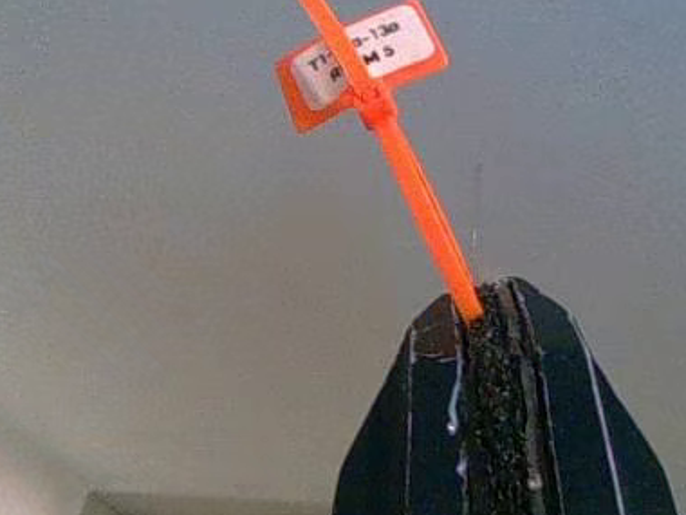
The camera is separated from the labelled tag located at (x=361, y=65) by 11.9 centimeters.
The camera is separated from the surface at (x=154, y=40) by 33.8 centimeters.
The camera is separated from the surface at (x=589, y=481) by 6.9 centimeters.
